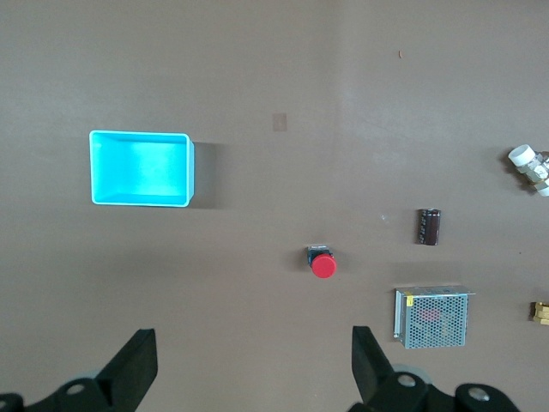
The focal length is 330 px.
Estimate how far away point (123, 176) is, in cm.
55.9
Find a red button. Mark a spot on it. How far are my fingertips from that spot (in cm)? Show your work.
Where the fingertips would meet: pixel (256, 335), depth ≈ 16.4 cm
Red button: pixel (324, 265), depth ≈ 51.7 cm
Ahead = object depth − fingertip depth = 51.7 − 16.4 = 35.3 cm
Right of the fingertips ≈ 8.4 cm
Down from the fingertips ≈ 2.4 cm
Distance = √(ahead² + right² + down²) = √(35.3² + 8.4² + 2.4²) = 36.4 cm
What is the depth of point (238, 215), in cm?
57.7
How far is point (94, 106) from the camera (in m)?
0.542
